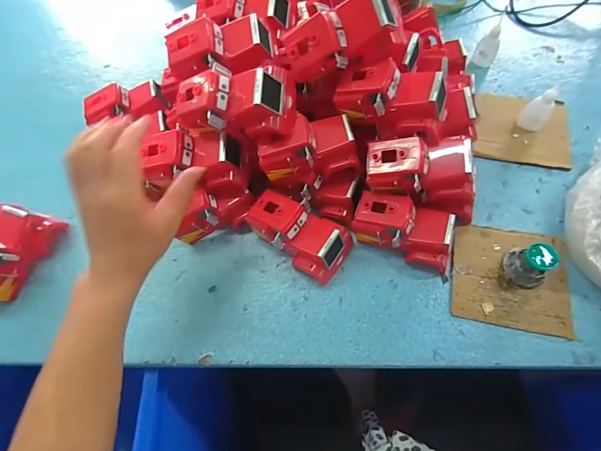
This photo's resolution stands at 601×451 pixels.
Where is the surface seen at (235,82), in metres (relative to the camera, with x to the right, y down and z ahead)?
(-0.071, -0.157, 0.359)

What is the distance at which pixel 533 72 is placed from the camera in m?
0.532

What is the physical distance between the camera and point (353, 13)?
1.100ft

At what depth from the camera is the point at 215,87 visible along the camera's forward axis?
0.348 metres

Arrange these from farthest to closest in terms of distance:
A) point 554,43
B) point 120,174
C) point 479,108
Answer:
point 554,43, point 479,108, point 120,174

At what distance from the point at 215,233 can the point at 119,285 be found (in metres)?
0.162

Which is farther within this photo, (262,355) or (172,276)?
(172,276)

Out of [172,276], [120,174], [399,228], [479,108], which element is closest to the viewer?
[120,174]

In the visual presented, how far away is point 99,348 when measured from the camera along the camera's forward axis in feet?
1.006

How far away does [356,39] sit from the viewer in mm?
346

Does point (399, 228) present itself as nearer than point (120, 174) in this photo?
No

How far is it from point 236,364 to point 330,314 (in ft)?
0.405

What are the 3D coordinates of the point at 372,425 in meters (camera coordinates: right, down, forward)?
(0.119, 0.324, 0.552)

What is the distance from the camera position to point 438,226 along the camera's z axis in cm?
38.6

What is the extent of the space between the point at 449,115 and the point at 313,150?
0.571 feet

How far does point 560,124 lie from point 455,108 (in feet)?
0.701

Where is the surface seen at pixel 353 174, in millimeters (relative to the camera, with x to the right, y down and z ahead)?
(67, -65, 417)

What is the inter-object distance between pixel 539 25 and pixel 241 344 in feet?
2.407

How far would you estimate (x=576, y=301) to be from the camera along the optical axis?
0.387 meters

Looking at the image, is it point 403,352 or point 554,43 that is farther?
point 554,43

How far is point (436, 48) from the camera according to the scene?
43.2cm

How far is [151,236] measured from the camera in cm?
32.2

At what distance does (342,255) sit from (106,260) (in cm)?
25.5
